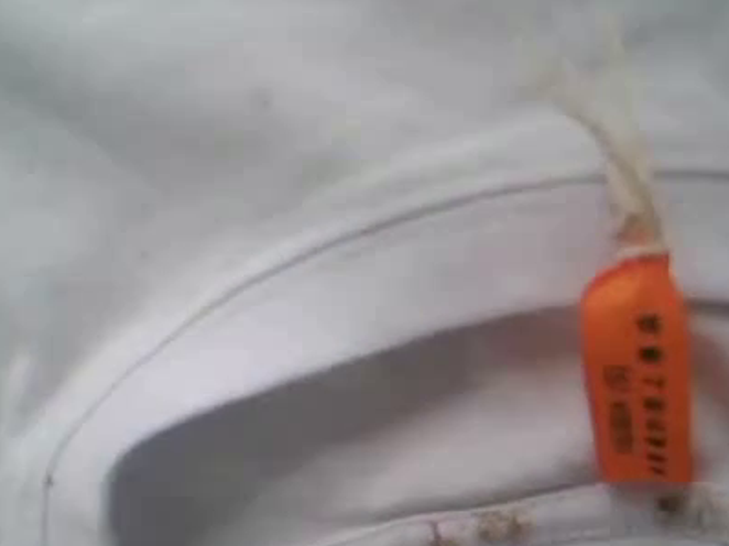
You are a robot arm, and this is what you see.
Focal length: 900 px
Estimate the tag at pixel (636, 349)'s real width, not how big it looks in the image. about 1.4 centimetres
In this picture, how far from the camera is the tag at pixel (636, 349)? about 12.0 centimetres
